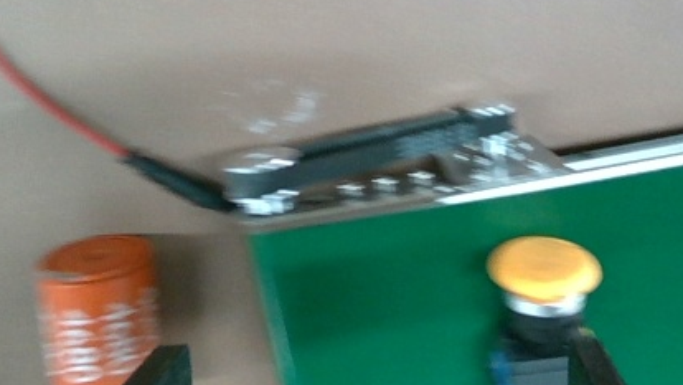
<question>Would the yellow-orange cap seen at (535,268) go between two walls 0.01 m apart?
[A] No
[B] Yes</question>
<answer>A</answer>
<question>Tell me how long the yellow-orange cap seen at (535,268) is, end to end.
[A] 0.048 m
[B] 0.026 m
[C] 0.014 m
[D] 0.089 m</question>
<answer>A</answer>
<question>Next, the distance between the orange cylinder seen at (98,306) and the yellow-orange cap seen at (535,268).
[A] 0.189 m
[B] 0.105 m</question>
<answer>A</answer>
